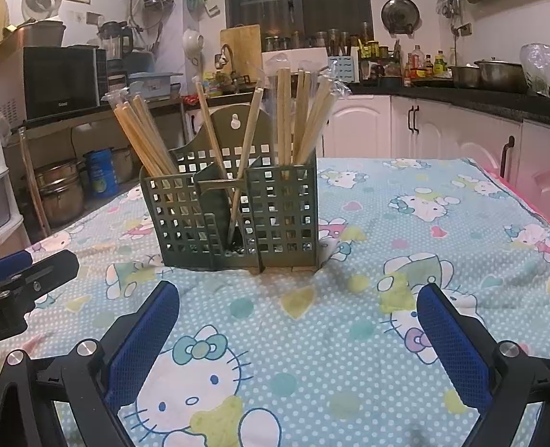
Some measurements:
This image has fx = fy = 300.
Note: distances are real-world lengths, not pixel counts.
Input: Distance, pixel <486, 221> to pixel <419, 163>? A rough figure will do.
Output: 31 cm
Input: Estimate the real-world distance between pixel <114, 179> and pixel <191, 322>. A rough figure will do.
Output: 110 cm
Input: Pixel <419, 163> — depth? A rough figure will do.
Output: 60 cm
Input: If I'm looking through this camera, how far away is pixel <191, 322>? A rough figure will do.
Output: 24 cm
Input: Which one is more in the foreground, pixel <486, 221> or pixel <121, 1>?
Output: pixel <486, 221>
